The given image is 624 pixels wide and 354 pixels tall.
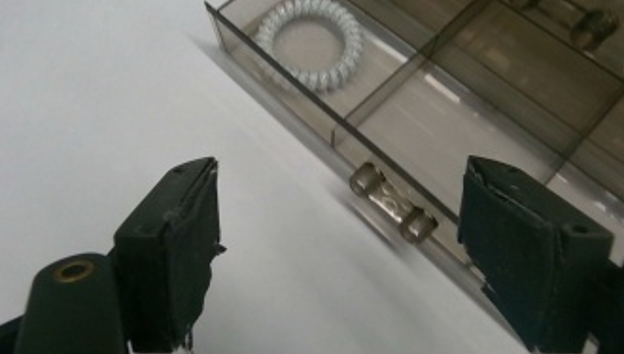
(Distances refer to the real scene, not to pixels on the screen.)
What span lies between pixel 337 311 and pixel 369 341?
0.016 m

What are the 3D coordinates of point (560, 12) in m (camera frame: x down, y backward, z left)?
(-0.058, -0.142, -0.087)

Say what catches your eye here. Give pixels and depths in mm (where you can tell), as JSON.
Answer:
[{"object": "small metal drawer handle", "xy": [390, 203], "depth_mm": 156}, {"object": "white spiral hair tie", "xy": [309, 27]}]

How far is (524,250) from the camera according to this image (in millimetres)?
76

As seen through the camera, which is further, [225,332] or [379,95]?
[379,95]

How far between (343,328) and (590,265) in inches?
3.99

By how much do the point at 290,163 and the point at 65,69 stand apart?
0.124 m

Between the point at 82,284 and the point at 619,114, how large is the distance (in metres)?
0.216

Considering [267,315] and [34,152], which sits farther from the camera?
[34,152]

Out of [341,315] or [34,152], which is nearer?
[341,315]

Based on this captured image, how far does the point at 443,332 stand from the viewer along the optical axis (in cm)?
15.4

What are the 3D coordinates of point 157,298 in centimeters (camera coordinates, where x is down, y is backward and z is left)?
(2.0, -6.9, 2.6)

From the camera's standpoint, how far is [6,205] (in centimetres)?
17.3

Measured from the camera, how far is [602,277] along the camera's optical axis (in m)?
0.069

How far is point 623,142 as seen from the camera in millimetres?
180

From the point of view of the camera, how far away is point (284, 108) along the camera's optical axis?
0.620 feet

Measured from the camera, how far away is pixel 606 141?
0.180m

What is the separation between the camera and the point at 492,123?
185 millimetres
